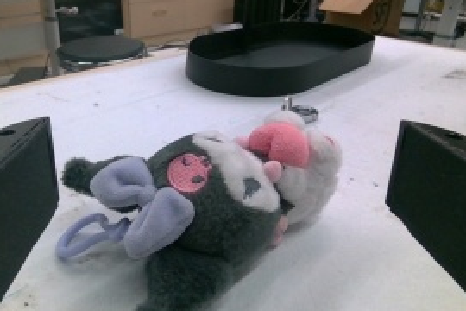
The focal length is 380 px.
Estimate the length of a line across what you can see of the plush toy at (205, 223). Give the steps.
True size ≈ 13.5 cm
Edge pixels: (59, 253), (325, 199)
Size in pixels = √((325 − 59)² + (253 − 199)²) = 271 px
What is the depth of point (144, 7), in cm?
283.1
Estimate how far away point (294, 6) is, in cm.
337.8
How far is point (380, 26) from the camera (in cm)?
233.7
